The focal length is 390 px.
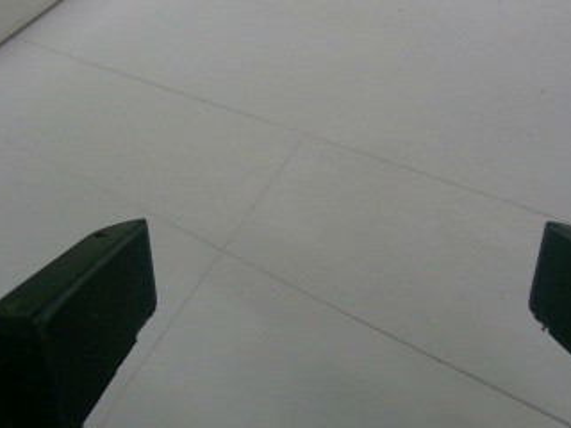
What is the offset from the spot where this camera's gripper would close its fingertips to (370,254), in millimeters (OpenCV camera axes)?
(30, 15, 89)

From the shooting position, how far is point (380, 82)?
0.264 meters

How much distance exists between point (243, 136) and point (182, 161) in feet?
0.142

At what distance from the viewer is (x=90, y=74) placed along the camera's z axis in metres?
0.329

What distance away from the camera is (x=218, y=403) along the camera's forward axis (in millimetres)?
178

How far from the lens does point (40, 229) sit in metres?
0.252

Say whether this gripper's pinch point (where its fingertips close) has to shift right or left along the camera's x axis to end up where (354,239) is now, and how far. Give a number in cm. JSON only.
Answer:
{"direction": "right", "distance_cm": 2.3}

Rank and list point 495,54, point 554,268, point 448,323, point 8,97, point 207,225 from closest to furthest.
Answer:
point 554,268, point 448,323, point 207,225, point 495,54, point 8,97

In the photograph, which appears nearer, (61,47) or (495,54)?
(495,54)

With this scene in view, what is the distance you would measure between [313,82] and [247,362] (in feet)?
0.629

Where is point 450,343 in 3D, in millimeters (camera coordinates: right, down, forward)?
(75, 59, 171)

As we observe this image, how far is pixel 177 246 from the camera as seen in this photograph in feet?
0.741

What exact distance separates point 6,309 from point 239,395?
0.141m

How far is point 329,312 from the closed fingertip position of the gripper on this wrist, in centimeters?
8.9

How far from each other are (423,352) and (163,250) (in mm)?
149

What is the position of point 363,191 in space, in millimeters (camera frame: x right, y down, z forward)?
(45, -13, 222)

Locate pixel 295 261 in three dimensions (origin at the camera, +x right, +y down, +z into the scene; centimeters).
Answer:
(0.5, 2.5, 20.7)

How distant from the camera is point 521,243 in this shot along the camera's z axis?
0.188 metres

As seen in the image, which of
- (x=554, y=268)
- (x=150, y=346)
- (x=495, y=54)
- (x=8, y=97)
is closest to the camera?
(x=554, y=268)

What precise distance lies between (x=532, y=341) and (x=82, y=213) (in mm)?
259

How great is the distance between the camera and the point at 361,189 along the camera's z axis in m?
0.222

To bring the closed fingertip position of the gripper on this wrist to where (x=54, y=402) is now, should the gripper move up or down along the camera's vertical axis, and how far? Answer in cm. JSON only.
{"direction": "down", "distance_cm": 2.2}

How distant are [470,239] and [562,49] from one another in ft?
0.538

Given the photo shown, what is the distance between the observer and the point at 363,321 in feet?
0.604

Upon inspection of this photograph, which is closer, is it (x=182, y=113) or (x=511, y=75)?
(x=511, y=75)

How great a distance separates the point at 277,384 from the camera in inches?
6.98

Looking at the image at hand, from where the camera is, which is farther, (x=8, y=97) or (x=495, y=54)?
(x=8, y=97)
